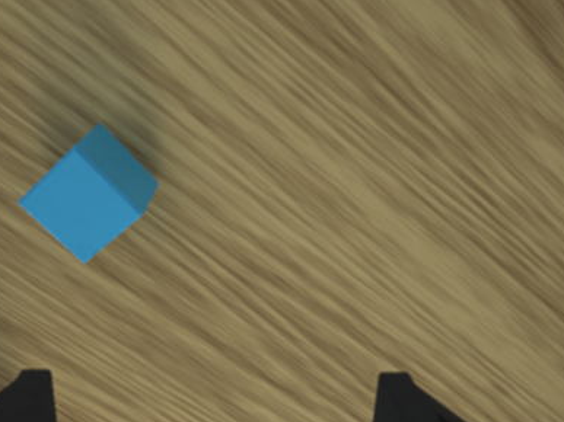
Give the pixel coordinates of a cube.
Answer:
(91, 194)

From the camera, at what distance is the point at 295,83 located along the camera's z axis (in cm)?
20.8

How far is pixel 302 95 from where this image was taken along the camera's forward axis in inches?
8.25

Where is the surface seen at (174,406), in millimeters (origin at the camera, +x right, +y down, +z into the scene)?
(-58, 107, 273)

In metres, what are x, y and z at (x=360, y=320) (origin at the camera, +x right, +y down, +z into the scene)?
(0.037, 0.052, 0.252)

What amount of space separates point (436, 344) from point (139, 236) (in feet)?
0.49

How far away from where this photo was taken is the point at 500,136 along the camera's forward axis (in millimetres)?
219

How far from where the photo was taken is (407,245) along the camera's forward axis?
23.7cm

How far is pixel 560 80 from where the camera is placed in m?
0.21

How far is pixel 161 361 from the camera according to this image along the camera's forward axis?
0.853 feet

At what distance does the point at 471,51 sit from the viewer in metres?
0.21

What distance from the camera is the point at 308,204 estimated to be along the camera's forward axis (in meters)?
0.23
